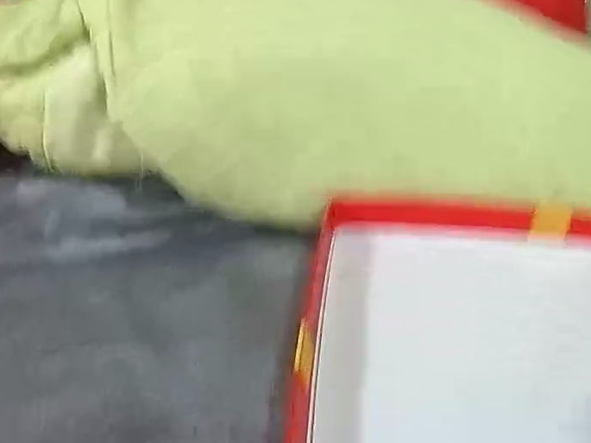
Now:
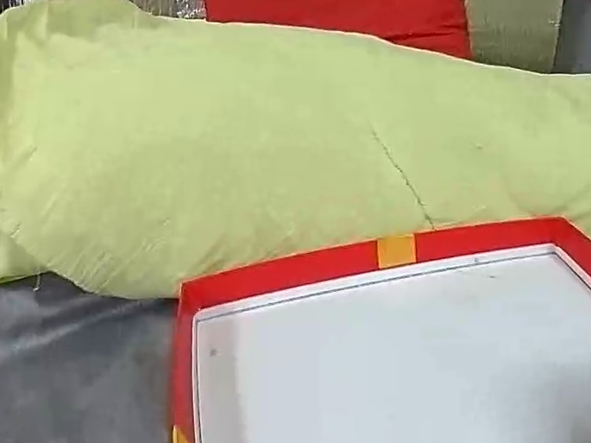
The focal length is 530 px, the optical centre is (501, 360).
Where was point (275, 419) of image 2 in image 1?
[383, 362]
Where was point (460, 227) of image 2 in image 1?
[583, 212]
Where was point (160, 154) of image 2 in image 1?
[302, 77]
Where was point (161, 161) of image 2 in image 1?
[301, 84]
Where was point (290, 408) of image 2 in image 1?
[400, 353]
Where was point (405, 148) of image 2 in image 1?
[546, 124]
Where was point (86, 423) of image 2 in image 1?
[169, 333]
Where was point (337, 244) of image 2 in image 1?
[463, 205]
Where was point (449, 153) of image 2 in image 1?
[586, 138]
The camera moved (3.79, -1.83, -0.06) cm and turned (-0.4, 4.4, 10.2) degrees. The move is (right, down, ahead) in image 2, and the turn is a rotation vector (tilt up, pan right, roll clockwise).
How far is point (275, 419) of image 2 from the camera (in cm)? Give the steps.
Match in image 1: (383, 362)
Lens distortion: too large to triangulate
Depth ~ 24.5 cm
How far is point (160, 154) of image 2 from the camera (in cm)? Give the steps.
Match in image 1: (302, 77)
Lens distortion: too large to triangulate
Depth ~ 23.8 cm
